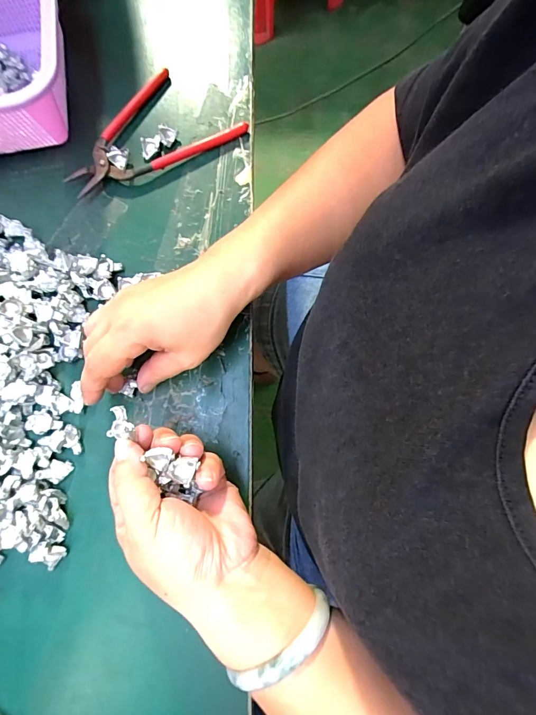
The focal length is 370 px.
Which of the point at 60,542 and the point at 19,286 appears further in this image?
the point at 19,286

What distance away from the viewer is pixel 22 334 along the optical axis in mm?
288

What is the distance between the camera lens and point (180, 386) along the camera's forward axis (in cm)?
29.9

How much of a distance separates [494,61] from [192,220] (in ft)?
0.78

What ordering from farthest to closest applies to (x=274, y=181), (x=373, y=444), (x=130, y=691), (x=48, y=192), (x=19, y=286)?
(x=274, y=181)
(x=48, y=192)
(x=19, y=286)
(x=130, y=691)
(x=373, y=444)

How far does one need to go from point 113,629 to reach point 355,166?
0.37 meters

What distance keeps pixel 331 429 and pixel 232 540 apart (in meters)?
0.09

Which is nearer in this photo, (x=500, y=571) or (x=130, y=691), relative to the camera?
(x=500, y=571)

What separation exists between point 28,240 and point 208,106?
208mm

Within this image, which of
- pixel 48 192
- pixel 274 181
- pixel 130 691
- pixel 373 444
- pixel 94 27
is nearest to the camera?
pixel 373 444

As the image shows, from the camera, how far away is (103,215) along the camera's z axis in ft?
1.10

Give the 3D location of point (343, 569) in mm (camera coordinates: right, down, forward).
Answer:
(34, 95, 168)

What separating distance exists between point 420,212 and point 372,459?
0.371 feet

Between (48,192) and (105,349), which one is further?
(48,192)

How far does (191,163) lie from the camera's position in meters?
0.34

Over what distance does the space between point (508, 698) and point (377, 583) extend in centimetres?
4.9

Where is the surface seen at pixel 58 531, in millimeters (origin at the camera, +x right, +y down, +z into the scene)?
(-154, 128, 275)

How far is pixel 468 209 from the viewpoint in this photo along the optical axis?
150mm

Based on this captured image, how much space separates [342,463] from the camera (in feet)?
0.61

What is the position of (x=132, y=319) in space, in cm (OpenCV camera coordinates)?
(-8.4, -2.3, 23.0)

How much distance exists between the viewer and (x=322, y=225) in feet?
0.90

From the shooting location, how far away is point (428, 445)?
5.56 inches

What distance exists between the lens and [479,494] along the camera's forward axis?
0.13 m
